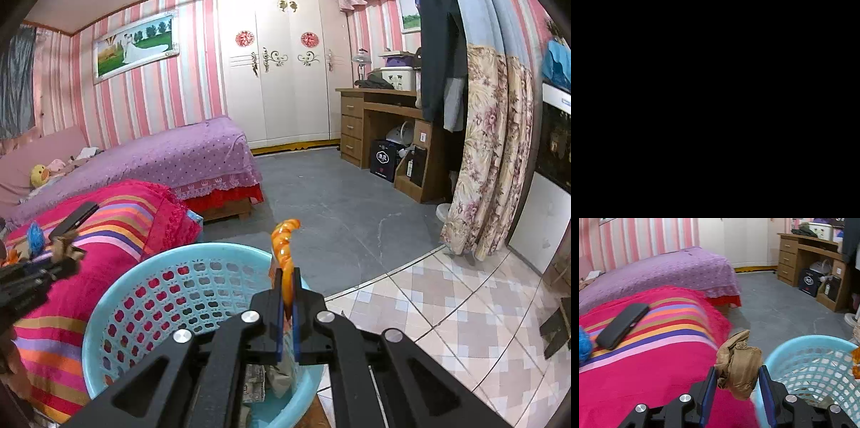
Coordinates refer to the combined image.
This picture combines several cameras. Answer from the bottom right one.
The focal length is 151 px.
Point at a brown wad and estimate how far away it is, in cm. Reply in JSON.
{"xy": [740, 366], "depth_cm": 10.9}
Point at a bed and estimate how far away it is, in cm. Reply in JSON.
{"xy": [628, 386], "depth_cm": 16.1}
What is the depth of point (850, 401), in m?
0.238
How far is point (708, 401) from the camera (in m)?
0.080
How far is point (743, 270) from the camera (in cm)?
245.3
